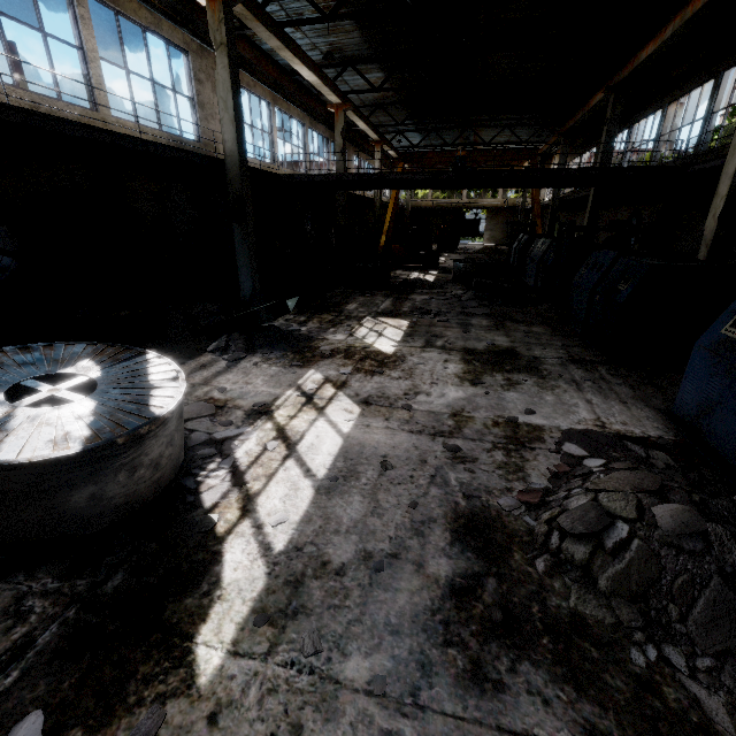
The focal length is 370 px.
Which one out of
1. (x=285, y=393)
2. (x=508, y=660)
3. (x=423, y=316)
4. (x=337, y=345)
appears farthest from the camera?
(x=423, y=316)

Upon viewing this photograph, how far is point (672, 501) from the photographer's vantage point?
9.20 ft

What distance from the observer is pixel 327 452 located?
4.15 m

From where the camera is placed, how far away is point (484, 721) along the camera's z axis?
6.31ft

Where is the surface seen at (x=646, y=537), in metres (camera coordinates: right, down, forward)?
(2.02, 1.23, 2.67)

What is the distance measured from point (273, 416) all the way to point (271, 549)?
218cm

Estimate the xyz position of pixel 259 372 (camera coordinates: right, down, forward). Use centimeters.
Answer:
(-187, 7, 634)

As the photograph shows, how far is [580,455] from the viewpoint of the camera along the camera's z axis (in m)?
4.11

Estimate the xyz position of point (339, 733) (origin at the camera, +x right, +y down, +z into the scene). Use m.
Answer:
(-0.14, 1.86, 1.88)

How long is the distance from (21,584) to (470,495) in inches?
141

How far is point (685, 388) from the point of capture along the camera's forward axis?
15.5ft

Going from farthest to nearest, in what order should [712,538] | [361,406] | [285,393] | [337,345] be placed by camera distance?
[337,345] > [285,393] > [361,406] > [712,538]

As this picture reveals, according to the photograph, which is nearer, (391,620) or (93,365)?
(391,620)

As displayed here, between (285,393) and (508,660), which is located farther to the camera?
(285,393)

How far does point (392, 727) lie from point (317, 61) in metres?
23.1

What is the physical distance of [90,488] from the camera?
9.15 feet

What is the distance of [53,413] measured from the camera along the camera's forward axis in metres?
2.94

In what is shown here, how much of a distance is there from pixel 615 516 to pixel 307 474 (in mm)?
2706

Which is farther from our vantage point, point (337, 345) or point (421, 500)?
point (337, 345)

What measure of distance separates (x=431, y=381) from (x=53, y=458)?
4765 millimetres

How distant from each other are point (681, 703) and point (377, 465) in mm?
2635

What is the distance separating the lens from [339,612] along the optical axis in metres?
2.46

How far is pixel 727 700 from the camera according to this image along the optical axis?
6.60ft
